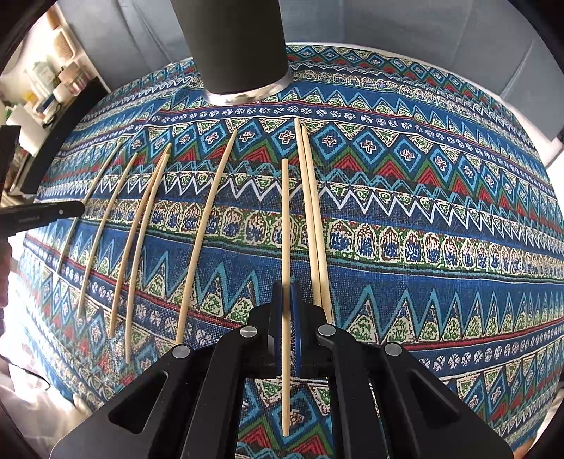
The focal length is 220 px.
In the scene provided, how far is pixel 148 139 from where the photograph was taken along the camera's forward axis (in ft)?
0.69

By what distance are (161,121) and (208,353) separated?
270 millimetres

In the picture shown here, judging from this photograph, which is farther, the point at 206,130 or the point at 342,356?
the point at 206,130

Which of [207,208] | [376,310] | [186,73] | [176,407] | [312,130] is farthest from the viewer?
[186,73]

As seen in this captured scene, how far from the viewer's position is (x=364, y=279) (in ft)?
0.42

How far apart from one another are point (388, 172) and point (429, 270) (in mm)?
83

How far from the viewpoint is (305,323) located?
0.09 metres

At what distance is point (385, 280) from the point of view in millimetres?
127

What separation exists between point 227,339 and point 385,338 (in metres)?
0.10

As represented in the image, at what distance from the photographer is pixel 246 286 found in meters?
0.14

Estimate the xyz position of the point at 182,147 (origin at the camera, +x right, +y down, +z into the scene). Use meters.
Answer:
(-0.101, -0.090, 0.192)

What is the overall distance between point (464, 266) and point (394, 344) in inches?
4.41

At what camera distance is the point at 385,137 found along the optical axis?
0.554 feet

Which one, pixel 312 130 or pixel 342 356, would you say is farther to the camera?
pixel 312 130

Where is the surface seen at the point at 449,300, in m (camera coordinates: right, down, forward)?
(0.118, 0.046, 0.114)

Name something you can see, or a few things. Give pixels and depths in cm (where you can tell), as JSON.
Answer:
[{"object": "dark cup", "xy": [236, 46]}, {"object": "single chopstick", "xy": [286, 230], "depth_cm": 14.5}, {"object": "loose sticks", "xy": [204, 226], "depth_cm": 15.3}]

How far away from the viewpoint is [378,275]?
0.421 feet

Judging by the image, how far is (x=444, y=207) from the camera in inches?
5.43
